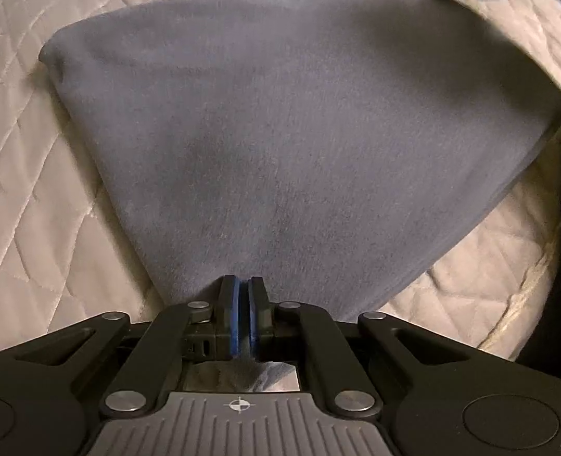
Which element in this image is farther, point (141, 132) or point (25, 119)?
point (25, 119)

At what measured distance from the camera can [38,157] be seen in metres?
0.197

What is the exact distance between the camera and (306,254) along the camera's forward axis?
157 millimetres

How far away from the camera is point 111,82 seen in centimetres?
19.1

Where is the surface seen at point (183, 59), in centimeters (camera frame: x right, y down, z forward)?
(-5.2, -9.3, 19.5)

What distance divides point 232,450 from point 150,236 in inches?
5.21

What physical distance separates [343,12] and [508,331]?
22.1cm

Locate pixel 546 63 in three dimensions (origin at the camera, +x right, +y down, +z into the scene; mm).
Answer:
(265, -150, 286)

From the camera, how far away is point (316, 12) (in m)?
0.215

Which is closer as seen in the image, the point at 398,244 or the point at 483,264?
the point at 398,244

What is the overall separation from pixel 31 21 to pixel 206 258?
0.269 metres

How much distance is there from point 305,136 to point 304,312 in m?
0.102

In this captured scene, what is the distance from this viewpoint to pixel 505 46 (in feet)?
0.739

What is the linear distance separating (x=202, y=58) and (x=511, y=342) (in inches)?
9.58

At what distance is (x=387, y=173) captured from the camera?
178 millimetres

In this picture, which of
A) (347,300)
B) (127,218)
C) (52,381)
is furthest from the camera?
(127,218)

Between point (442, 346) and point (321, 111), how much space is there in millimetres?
137

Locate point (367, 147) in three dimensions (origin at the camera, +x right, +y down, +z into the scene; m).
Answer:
(0.043, -0.038, 0.182)

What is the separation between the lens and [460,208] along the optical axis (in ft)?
0.595

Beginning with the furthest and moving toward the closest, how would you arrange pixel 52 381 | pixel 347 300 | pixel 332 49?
pixel 332 49 > pixel 347 300 > pixel 52 381

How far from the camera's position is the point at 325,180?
0.173 metres

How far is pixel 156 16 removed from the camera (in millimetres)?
203
